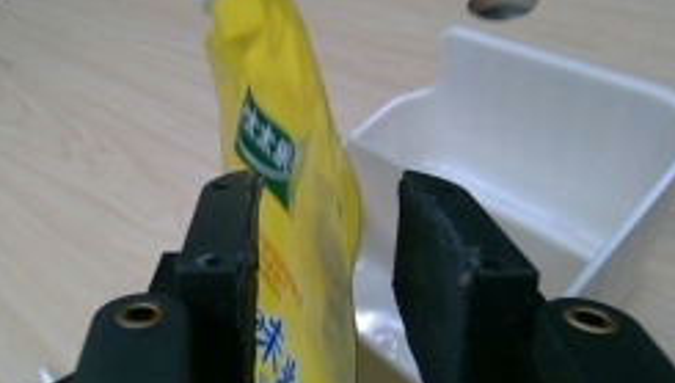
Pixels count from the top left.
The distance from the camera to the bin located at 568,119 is 272 millimeters.
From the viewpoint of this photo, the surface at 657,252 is 298 millimeters away.
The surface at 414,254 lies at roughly 95 millimeters from the camera.
